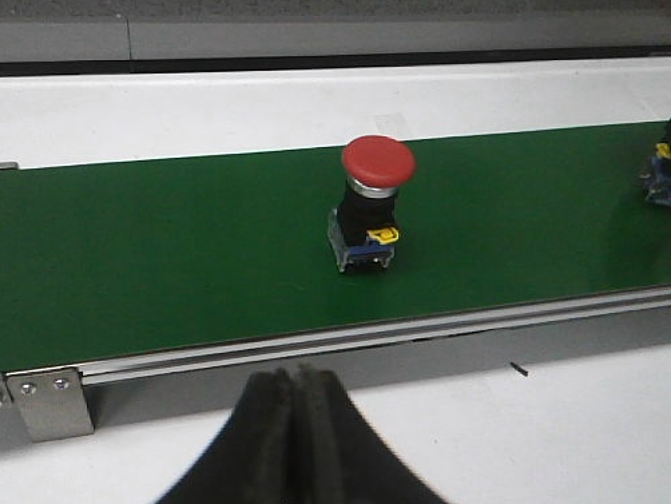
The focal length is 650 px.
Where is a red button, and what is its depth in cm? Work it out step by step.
Position in the image: (377, 161)
Opposite edges: (342, 161), (415, 161)
Apparent span = 415 − 342 = 73 px
Physical span ≈ 3.7 cm
Distance from the camera = focal length × physical span ÷ apparent span = 650 × 3.7 ÷ 73 = 32.9 cm
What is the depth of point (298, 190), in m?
0.421
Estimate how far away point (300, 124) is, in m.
0.576
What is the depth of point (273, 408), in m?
0.102
